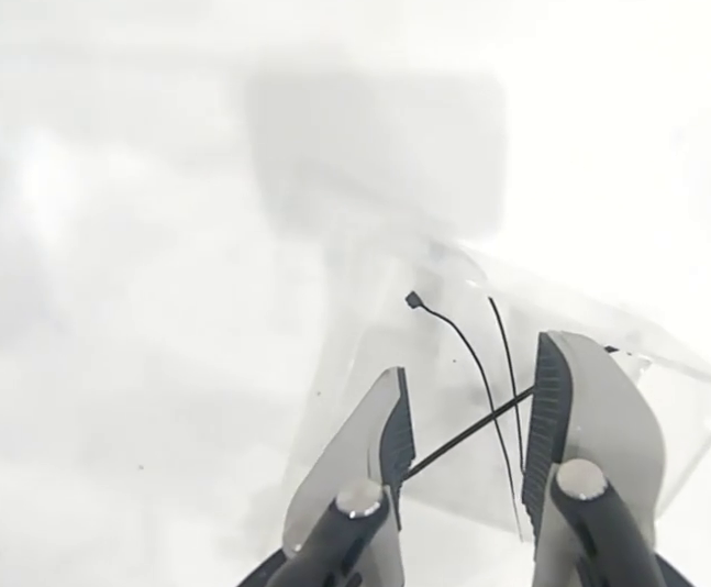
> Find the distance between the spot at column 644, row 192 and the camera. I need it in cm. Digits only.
12.7
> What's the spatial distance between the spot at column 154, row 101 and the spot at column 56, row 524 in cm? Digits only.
15.0
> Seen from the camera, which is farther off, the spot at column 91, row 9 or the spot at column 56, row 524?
spot at column 56, row 524
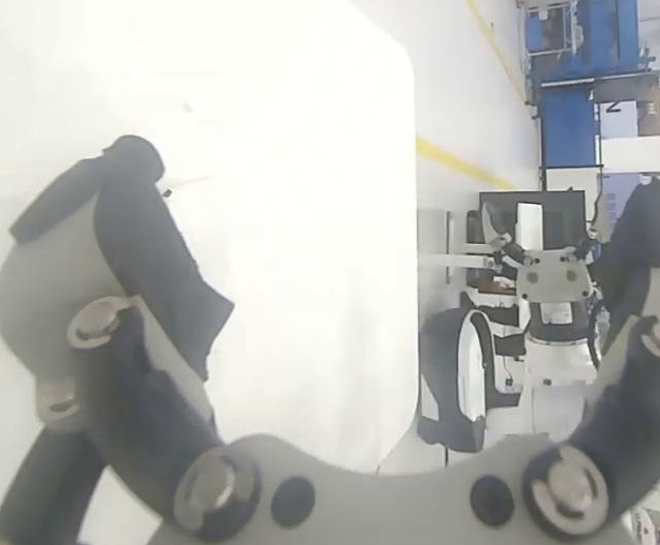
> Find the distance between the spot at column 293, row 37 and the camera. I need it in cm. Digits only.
43.8
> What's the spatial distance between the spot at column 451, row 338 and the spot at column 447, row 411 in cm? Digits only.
37.7
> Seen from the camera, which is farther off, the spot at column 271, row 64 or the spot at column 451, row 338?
spot at column 451, row 338
